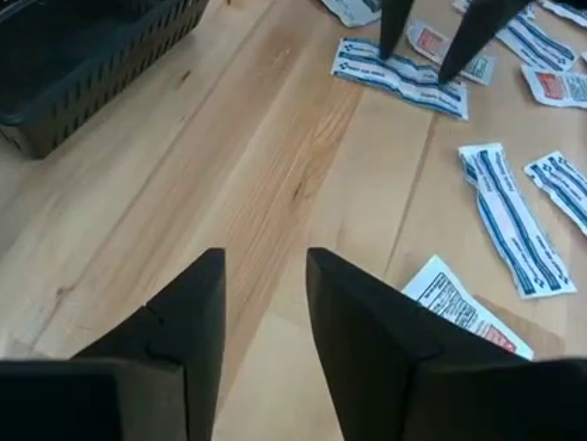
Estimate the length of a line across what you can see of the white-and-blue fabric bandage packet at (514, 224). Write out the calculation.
Physical size ≈ 9.1 cm
Opposite edges: (474, 146), (550, 295)
Size in pixels = √((550 - 474)² + (295 - 146)²) = 167 px
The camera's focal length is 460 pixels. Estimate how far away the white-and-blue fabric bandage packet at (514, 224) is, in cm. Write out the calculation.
Depth = focal length × physical size / size in pixels = 460 × 9.1 / 167 = 25.1 cm
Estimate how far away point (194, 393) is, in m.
0.06
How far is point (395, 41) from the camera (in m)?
0.29
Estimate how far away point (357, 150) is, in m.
0.26
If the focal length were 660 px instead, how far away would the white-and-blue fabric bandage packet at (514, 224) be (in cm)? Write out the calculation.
Depth = focal length × physical size / size in pixels = 660 × 9.1 / 167 = 36.0 cm
